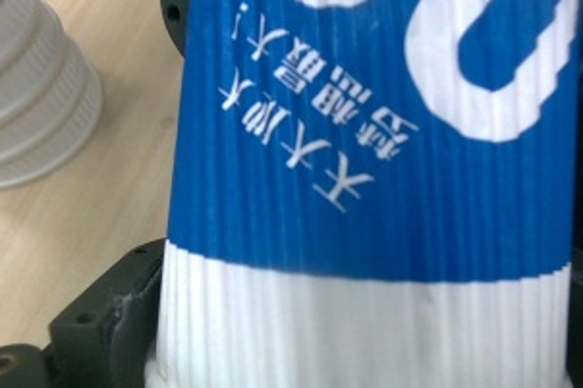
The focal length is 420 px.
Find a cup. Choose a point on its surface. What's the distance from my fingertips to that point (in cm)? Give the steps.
Where the fingertips would meet: at (342, 259), depth ≈ 11.4 cm
Cup: at (361, 240), depth ≈ 5.2 cm
Ahead = object depth - fingertip depth = 5.2 - 11.4 = -6.2 cm
Right of the fingertips ≈ -0.3 cm
Down from the fingertips ≈ -0.6 cm
Distance = √(ahead² + right² + down²) = √((-6.2)² + (-0.3)² + (-0.6)²) = 6.2 cm
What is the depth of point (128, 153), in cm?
17.6
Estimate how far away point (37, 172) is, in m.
0.171
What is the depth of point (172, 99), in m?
0.186
